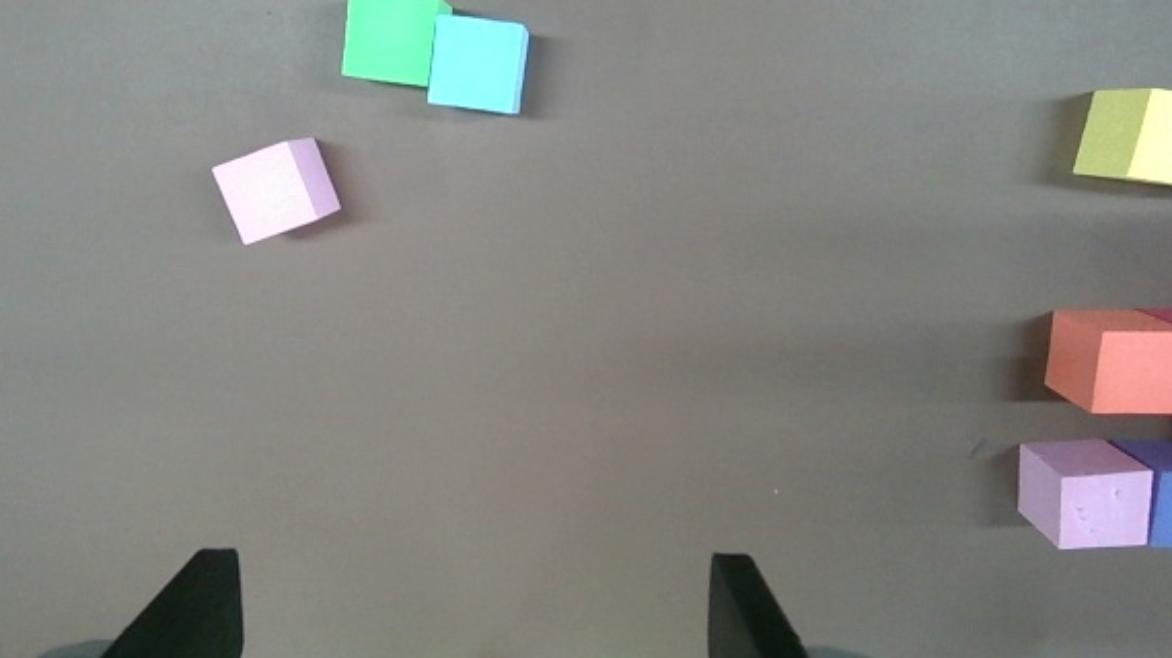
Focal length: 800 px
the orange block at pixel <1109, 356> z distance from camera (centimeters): 55
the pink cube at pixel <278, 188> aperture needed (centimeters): 8
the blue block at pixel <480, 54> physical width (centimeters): 6
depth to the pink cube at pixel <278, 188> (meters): 0.57
